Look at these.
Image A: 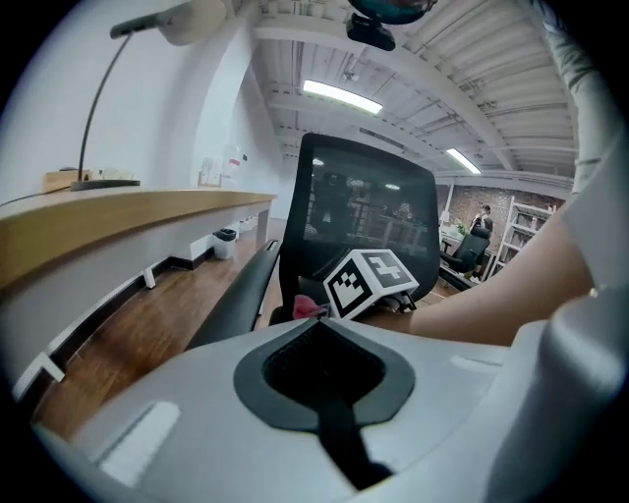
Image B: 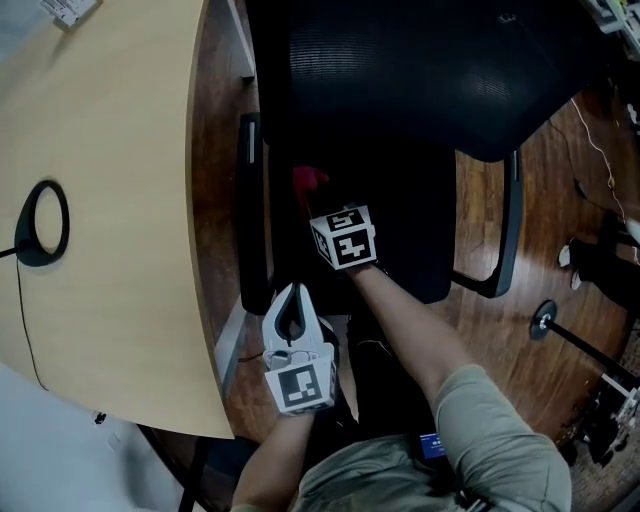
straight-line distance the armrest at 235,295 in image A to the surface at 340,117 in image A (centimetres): 371.1
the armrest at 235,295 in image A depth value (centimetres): 14.6
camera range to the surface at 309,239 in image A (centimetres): 35.2
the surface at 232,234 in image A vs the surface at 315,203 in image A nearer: surface at 315,203 in image A
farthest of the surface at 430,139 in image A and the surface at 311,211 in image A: surface at 430,139 in image A
